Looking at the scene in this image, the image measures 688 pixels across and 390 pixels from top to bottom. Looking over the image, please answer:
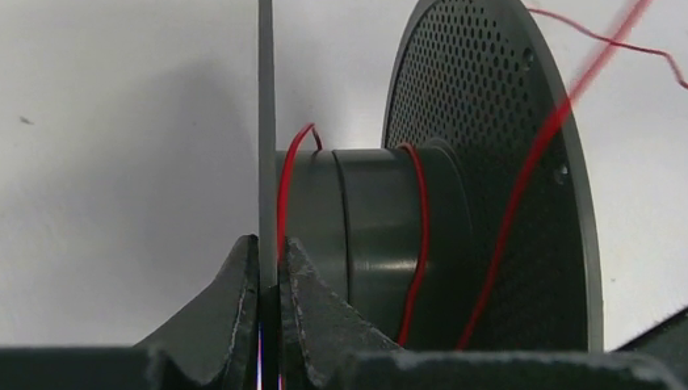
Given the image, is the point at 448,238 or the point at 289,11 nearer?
the point at 448,238

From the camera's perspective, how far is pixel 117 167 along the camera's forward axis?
29.7cm

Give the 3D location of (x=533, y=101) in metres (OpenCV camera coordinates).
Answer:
(0.047, -0.023, 0.148)

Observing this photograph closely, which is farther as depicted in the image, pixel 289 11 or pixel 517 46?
pixel 289 11

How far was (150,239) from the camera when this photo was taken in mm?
302

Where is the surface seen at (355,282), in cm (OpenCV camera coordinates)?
(0.3, 2.6, 16.9)

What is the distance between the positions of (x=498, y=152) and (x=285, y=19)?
203 millimetres

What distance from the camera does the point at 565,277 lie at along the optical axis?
13.5 cm

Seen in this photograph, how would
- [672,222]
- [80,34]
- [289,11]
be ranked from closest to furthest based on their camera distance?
[80,34]
[289,11]
[672,222]

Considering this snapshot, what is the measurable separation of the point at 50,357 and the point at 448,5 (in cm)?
18.4

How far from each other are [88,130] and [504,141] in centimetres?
22.4

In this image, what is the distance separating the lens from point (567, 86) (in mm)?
390

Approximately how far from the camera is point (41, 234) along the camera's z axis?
283mm

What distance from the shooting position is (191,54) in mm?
311

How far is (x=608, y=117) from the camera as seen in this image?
39.9 cm

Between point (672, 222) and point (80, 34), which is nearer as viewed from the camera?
point (80, 34)

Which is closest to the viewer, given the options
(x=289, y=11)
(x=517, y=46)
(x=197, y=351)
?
(x=197, y=351)

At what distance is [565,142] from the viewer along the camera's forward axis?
0.136 meters

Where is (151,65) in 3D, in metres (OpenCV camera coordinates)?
(-0.106, -0.072, 0.303)

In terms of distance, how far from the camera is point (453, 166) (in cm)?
18.8

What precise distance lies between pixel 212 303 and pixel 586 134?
353mm

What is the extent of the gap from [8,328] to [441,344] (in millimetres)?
228
